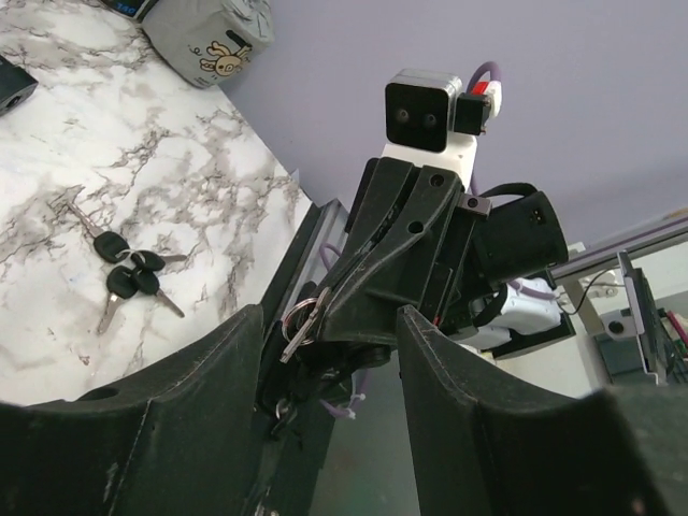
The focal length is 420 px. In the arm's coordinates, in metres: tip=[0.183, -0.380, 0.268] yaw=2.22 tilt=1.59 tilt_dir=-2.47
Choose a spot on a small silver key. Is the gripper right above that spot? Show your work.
Small silver key: pixel (314, 316)
Going straight down, the gripper lands at: (28, 454)
Gap right in the picture ≈ 0.012 m
Gap up in the picture ≈ 0.014 m
Picture right, in the arm's axes = (cos(yaw), sin(yaw)) = (cos(2.22), sin(2.22)) = (-0.605, 0.797)
Picture up, in the arm's axes = (-sin(yaw), cos(yaw)) = (-0.797, -0.605)
Move = gap right × picture right + gap up × picture up = 0.012 × (-0.605, 0.797) + 0.014 × (-0.797, -0.605) = (-0.018, 0.001) m
Goal = tip + move = (0.183, -0.380) + (-0.018, 0.001) = (0.165, -0.379) m
Distance to move = √((-0.018)² + 0.001²) = 0.018 m
Lined up (within 0.02 m)? 0.018 < 0.02, so yes
